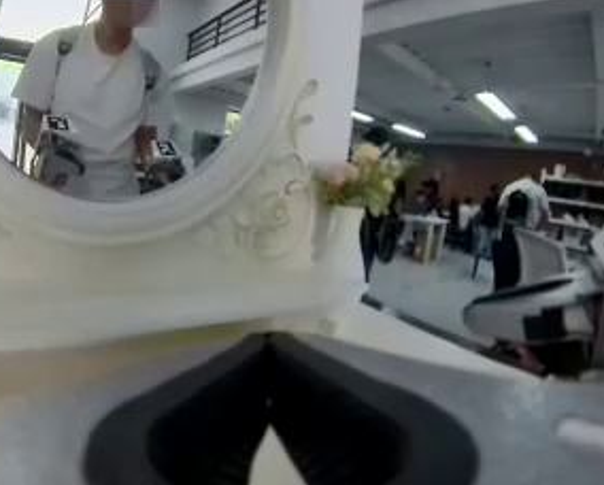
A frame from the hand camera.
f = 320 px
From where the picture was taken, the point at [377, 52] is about 287.4 centimetres away.
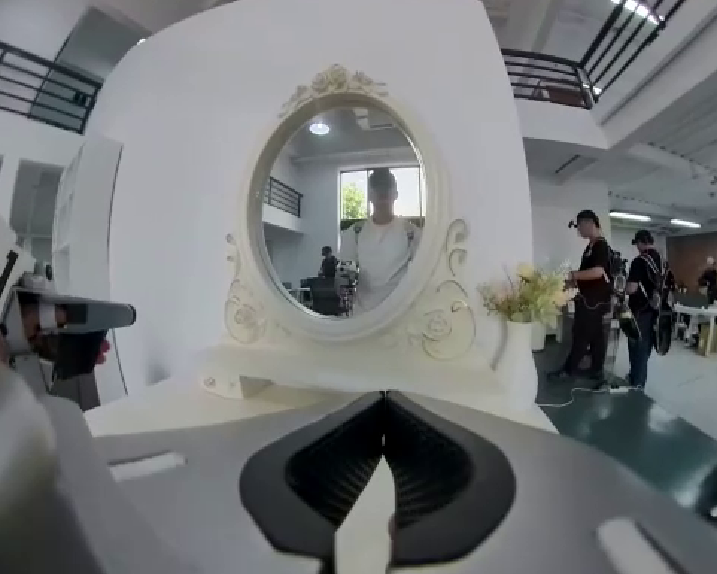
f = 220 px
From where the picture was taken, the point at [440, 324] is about 45.0 centimetres away.
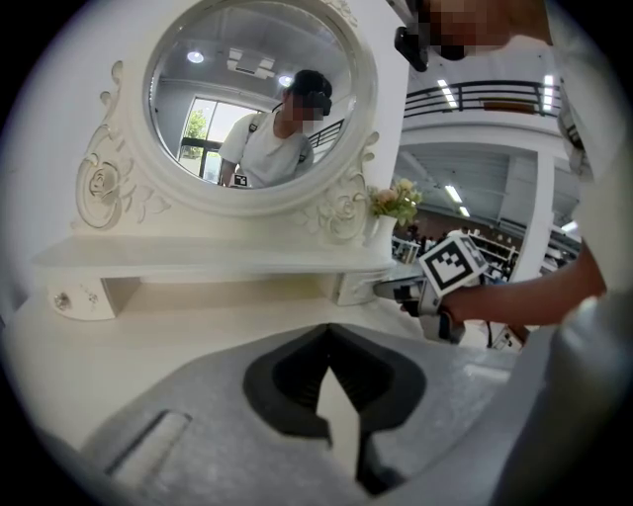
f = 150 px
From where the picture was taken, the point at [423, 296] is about 19.1 centimetres away.
